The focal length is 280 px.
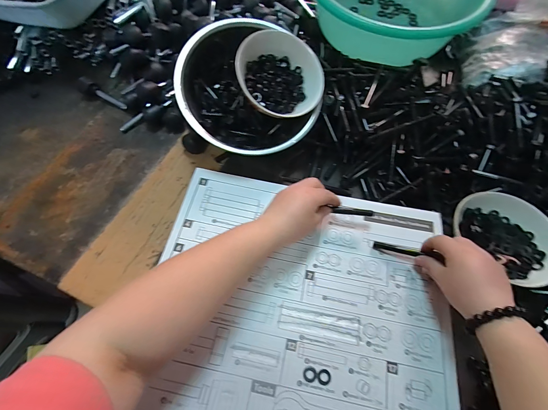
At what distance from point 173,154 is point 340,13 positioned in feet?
1.422

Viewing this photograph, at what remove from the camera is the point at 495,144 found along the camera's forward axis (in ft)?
1.465

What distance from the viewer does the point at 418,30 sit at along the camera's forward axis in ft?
1.781

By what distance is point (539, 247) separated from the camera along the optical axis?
1.289 ft

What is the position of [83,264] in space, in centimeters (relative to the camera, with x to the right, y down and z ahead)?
(-27.1, 8.5, 39.4)

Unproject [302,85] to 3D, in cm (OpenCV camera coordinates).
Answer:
(4.6, -19.6, 45.1)

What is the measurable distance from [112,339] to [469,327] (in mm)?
333

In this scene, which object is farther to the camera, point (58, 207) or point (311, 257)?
point (58, 207)

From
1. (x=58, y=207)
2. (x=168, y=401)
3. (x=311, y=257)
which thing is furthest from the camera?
(x=58, y=207)

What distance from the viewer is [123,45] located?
0.555 m

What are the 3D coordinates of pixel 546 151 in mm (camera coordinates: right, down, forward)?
(396, -78, 402)

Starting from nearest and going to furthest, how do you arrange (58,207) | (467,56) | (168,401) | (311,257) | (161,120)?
1. (168,401)
2. (311,257)
3. (58,207)
4. (161,120)
5. (467,56)

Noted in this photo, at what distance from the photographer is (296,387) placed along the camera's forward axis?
1.022 ft

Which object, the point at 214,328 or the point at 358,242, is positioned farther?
the point at 358,242

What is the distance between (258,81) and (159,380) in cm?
41.1

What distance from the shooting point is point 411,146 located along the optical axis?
457 millimetres

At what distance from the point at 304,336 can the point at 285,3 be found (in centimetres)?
70.1

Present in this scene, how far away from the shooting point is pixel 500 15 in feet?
2.009

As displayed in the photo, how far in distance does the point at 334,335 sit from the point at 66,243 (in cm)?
40.4

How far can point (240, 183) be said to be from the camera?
0.431 meters

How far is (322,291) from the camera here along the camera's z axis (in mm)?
361

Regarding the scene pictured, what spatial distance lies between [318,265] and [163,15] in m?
0.570

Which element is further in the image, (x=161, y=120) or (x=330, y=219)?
(x=161, y=120)
